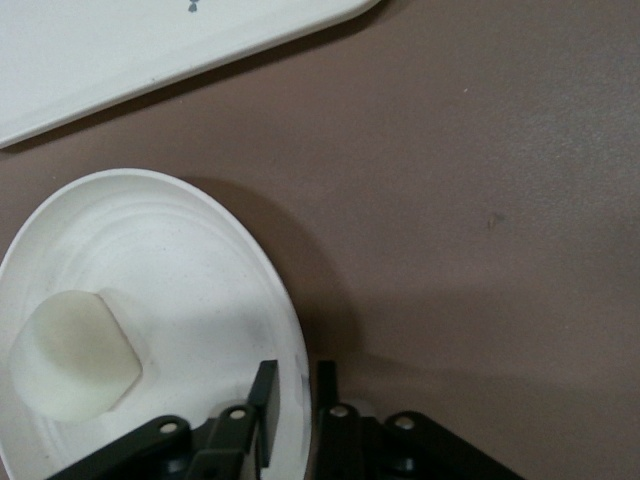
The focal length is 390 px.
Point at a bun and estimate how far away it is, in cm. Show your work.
Location: (69, 352)
Edges: (37, 307), (101, 413)
Apparent size = sqrt((101 - 37)^2 + (413 - 307)^2) = 124 px
True size: about 5.7 cm
Distance = focal length * true size / apparent size = 390 * 5.7 / 124 = 17.9 cm
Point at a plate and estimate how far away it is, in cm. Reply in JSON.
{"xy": [181, 270], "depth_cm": 18.4}
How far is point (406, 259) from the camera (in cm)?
15.6
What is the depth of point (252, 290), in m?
0.172
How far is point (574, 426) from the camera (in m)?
0.136
